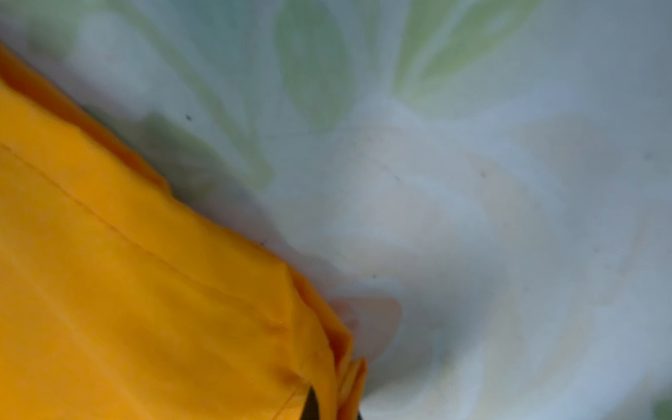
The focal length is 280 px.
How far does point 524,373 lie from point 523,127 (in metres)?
0.064

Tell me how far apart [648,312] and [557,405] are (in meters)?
0.034

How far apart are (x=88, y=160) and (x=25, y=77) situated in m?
0.024

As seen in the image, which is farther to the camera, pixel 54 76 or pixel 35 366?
pixel 35 366

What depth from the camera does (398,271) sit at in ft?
0.253

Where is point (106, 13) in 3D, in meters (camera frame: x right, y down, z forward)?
(-0.056, -0.044, 0.070)

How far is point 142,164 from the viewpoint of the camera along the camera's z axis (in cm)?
7.9

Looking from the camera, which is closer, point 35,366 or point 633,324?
point 633,324

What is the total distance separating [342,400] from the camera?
0.080 metres

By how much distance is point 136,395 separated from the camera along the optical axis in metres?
0.094

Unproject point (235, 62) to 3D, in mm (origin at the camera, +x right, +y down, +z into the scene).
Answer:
(-24, -32, 69)

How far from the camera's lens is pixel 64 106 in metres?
0.076

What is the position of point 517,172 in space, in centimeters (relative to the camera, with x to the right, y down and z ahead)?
(4.0, -0.8, 6.6)

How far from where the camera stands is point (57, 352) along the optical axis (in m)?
0.098

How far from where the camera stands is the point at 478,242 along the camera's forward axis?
0.234ft

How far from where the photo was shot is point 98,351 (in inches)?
3.60

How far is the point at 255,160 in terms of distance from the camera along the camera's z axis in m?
0.075

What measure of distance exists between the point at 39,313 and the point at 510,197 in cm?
15.3

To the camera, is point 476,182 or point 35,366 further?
point 35,366

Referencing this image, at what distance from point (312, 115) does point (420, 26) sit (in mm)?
28
